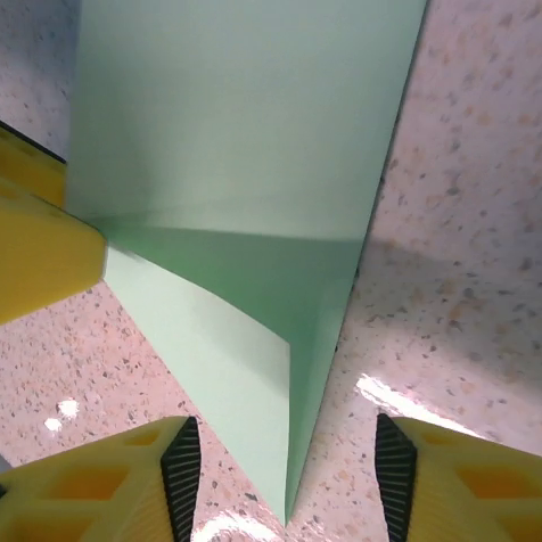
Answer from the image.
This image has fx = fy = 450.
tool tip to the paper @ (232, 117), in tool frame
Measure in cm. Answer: Left 1.8 cm, then up 5.3 cm, then forward 8.8 cm.
